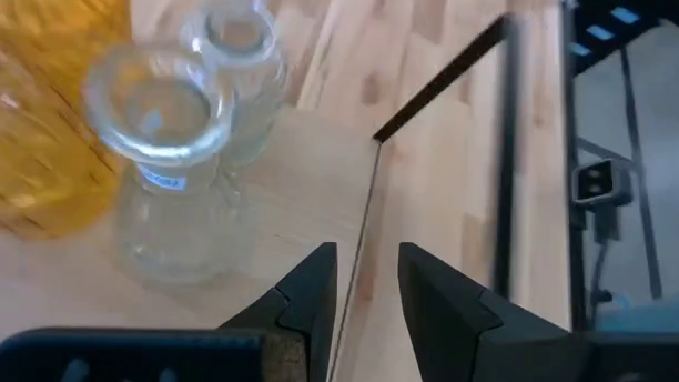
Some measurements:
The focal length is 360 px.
**Question:** I want the one farther from the camera, the light-wood shelf at x=304, y=182 or the spot at x=95, y=202.
**Answer:** The farther one is the light-wood shelf at x=304, y=182.

**Question:** Is the distance from the camera to the amber vase at x=44, y=116 greater than the distance to the spot at x=538, y=159? Reply YES or NO.
**Answer:** NO

**Question:** what depth is the spot at x=264, y=28 at
Round it.
**Answer:** Approximately 17 centimeters.

**Question:** Given 72 centimeters, is the spot at x=586, y=119 nearer the camera than that? Reply YES or NO.
**Answer:** NO

**Question:** Let me know the depth of the spot at x=320, y=289. Round it.
**Answer:** 7 centimeters.

